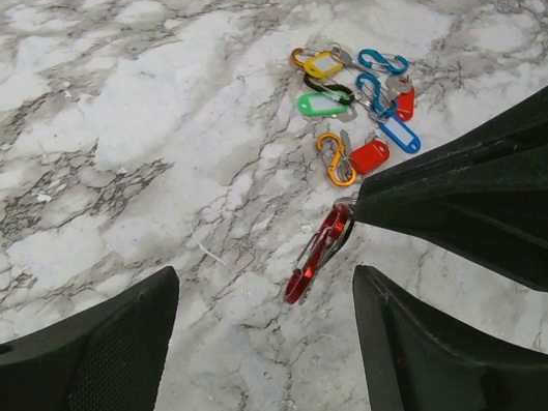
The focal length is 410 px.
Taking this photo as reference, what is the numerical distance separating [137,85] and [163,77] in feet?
0.074

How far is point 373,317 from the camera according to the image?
115mm

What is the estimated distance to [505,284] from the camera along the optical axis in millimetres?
350

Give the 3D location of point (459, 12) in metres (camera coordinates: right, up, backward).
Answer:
(0.215, 0.223, -0.472)

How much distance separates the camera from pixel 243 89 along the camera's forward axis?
1.178 feet

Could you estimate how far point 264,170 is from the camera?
0.335m

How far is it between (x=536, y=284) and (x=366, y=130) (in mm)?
249

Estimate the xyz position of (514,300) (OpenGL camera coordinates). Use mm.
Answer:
(212, -84, -347)

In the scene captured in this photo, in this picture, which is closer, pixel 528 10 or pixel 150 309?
pixel 150 309

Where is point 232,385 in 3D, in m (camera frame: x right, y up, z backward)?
(-0.028, -0.122, -0.269)

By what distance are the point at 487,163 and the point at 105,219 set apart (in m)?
0.250

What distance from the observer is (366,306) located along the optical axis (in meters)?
0.125

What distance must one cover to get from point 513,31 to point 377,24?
0.615 feet

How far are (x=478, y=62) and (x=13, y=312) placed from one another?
1.608 ft

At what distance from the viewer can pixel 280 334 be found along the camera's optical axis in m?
0.289

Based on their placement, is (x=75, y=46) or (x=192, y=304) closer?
(x=192, y=304)

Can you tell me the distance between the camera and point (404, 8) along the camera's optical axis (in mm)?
450

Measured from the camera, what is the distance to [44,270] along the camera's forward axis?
26.8cm

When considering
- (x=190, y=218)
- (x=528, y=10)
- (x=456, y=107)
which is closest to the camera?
(x=190, y=218)

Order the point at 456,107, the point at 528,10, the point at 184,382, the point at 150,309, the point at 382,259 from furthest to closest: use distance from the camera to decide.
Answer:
the point at 528,10 > the point at 456,107 > the point at 382,259 > the point at 184,382 > the point at 150,309

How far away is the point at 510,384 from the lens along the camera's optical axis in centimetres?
4.7

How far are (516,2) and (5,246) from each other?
0.604 meters

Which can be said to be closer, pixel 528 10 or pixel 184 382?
pixel 184 382
